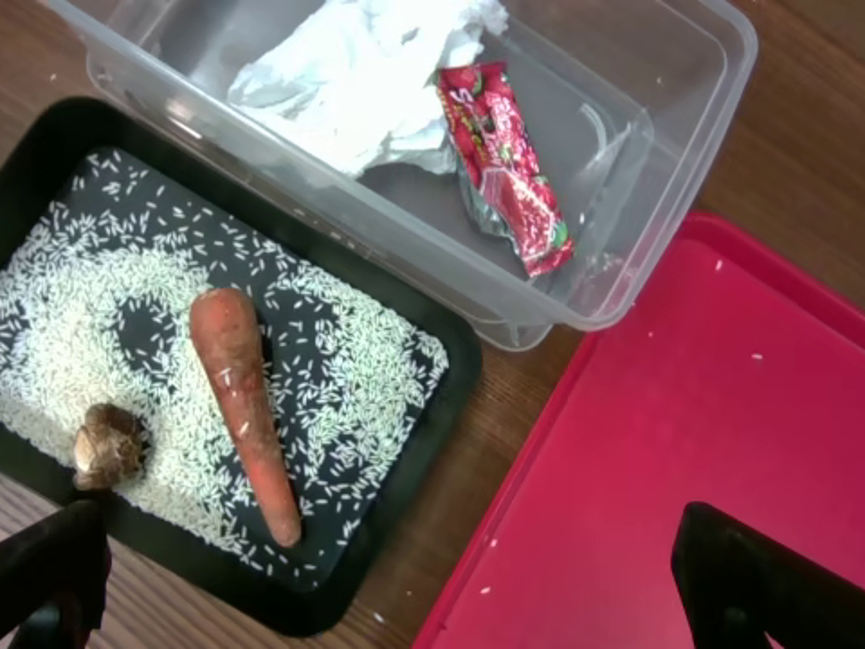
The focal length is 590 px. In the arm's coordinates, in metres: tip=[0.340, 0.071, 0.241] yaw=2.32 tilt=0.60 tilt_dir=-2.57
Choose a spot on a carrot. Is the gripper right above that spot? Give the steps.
Carrot: at (224, 325)
Going straight down, the gripper lands at: (340, 441)
Offset right in the image ≈ -0.063 m
Offset up in the image ≈ 0.061 m
Image right, in the arm's axes = (cos(yaw), sin(yaw)) = (cos(2.32), sin(2.32)) = (-0.681, 0.732)
Image up, in the arm's axes = (-sin(yaw), cos(yaw)) = (-0.732, -0.681)
Move = offset right × image right + offset up × image up = -0.063 × (-0.681, 0.732) + 0.061 × (-0.732, -0.681) = (-0.002, -0.088) m
New position = tip + move = (0.340, 0.071) + (-0.002, -0.088) = (0.338, -0.017) m
Distance to move = √((-0.002)² + (-0.088)²) = 0.088 m
Lined up (within 0.02 m)? 0.088 ≥ 0.02, so no
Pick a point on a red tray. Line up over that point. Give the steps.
Red tray: at (748, 402)
Going straight down, the gripper lands at: (340, 441)
Offset right in the image ≈ 0.262 m
Offset up in the image ≈ 0.026 m
Image right, in the arm's axes = (cos(yaw), sin(yaw)) = (cos(2.32), sin(2.32)) = (-0.681, 0.732)
Image up, in the arm's axes = (-sin(yaw), cos(yaw)) = (-0.732, -0.681)
Move = offset right × image right + offset up × image up = 0.262 × (-0.681, 0.732) + 0.026 × (-0.732, -0.681) = (-0.197, 0.174) m
New position = tip + move = (0.340, 0.071) + (-0.197, 0.174) = (0.143, 0.245) m
Distance to move = √((-0.197)² + 0.174²) = 0.263 m
Already lined up (within 0.02 m)? 0.263 ≥ 0.02, so no
